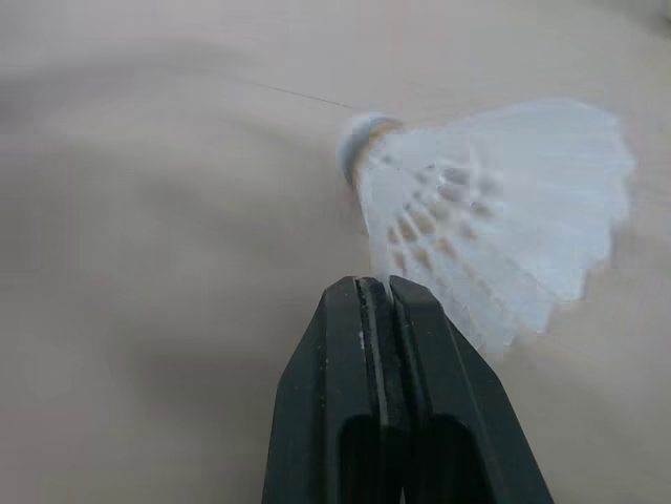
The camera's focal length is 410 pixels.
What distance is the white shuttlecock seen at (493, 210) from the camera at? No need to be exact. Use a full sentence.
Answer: The white shuttlecock seen at (493, 210) sits 13 centimetres from the camera.
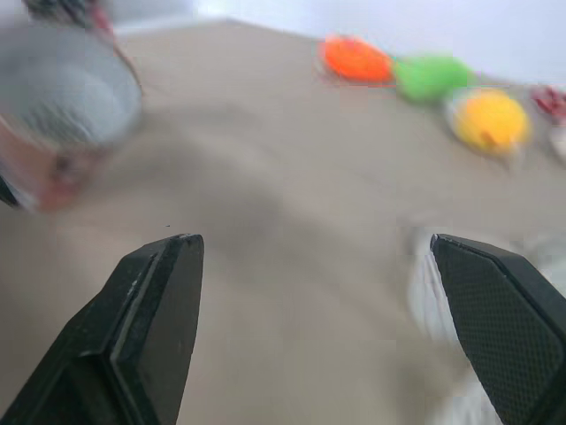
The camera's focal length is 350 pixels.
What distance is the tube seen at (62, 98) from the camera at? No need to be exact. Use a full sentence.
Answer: The tube seen at (62, 98) sits 17 centimetres from the camera.
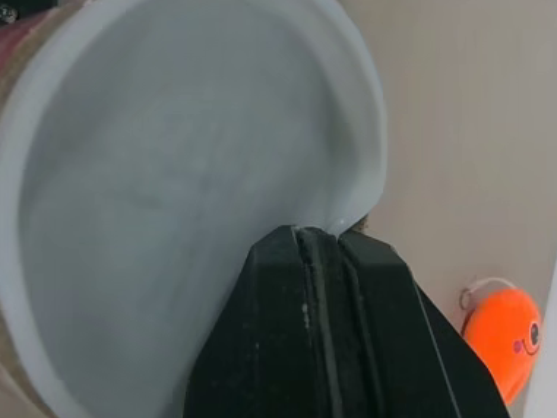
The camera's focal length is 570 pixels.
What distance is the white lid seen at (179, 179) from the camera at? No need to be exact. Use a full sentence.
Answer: The white lid seen at (179, 179) sits 9 centimetres from the camera.
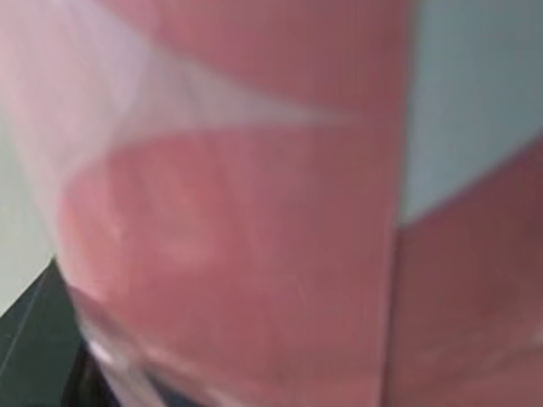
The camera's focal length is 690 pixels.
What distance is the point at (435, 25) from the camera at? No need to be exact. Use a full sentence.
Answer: The point at (435, 25) sits 6 centimetres from the camera.
